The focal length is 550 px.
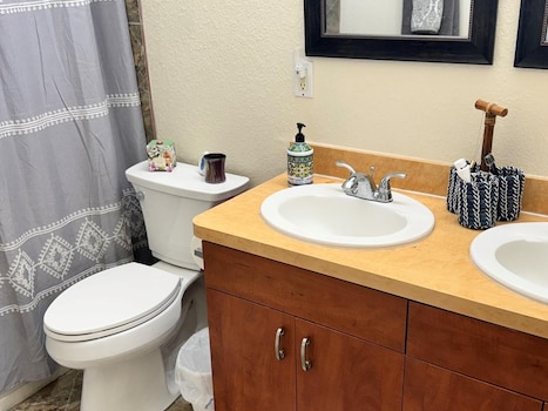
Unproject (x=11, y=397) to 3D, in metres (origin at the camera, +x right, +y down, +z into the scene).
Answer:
(-0.94, 0.69, 2.02)

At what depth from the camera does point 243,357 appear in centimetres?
152

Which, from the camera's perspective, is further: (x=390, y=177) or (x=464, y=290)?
(x=390, y=177)

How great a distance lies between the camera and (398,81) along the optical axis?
1.55 metres

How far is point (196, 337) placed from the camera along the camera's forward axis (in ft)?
6.33

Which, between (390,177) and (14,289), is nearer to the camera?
(390,177)

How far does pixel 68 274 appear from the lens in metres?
2.02

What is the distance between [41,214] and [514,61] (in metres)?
1.52

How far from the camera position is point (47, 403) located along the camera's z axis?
2042mm

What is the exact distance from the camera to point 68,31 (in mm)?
1860

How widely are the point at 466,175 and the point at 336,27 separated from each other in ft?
1.94

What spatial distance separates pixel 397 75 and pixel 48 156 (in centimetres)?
116

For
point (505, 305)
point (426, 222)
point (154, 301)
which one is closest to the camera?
point (505, 305)

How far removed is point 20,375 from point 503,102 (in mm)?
1795

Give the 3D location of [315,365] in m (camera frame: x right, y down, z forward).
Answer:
(0.10, 0.40, 1.37)

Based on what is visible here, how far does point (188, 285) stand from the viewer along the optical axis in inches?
78.1

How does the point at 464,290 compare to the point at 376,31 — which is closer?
the point at 464,290

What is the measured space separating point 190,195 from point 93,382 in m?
0.68

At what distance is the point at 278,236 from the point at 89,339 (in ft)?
2.35

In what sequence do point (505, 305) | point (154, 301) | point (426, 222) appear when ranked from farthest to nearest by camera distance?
point (154, 301) → point (426, 222) → point (505, 305)

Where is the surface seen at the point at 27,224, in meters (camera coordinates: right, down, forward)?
(-0.81, 0.06, 1.85)

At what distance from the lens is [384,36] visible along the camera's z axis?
1526mm

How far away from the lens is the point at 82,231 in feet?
6.64
